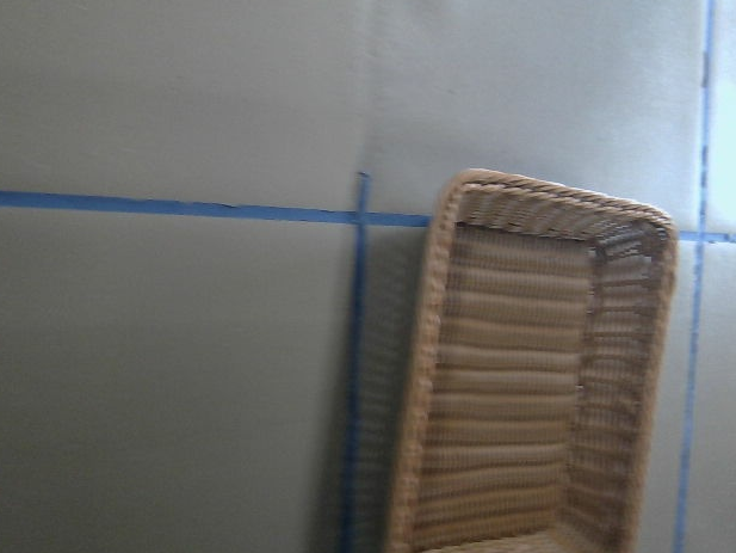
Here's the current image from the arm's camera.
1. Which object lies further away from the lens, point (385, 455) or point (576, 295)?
Point (576, 295)
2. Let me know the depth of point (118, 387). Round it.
15 inches
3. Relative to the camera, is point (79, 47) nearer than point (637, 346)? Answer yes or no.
Yes
